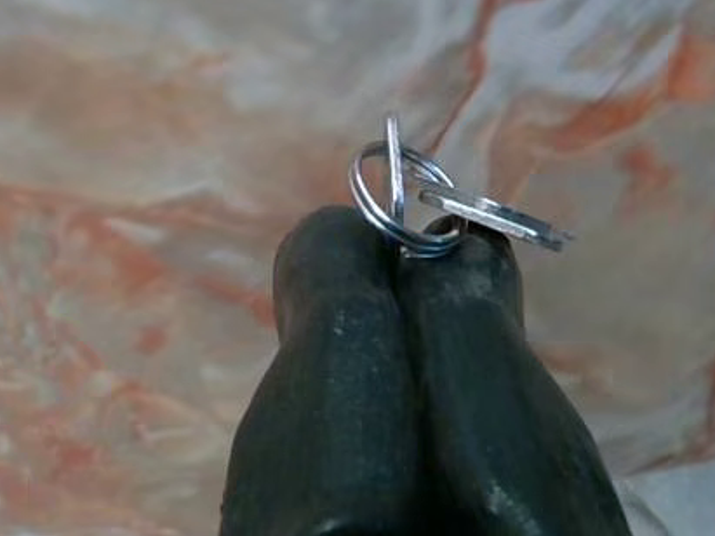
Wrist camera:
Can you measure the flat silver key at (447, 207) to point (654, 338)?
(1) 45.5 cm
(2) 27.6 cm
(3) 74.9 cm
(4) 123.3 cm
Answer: 1
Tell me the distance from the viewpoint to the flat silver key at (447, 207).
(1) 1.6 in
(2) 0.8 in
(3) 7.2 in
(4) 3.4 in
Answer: 4
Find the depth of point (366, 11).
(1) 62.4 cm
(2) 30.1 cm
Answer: 2
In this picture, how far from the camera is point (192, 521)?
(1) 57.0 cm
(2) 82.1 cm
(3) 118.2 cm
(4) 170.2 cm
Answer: 1
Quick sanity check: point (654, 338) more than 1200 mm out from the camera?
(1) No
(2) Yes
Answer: 1
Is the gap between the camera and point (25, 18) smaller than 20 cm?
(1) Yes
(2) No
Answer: 2
